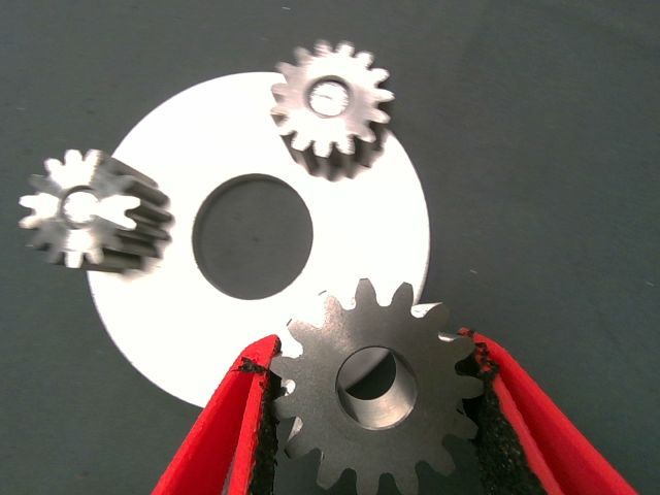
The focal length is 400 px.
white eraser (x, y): not in frame
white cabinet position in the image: no white cabinet in view
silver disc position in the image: [361, 217]
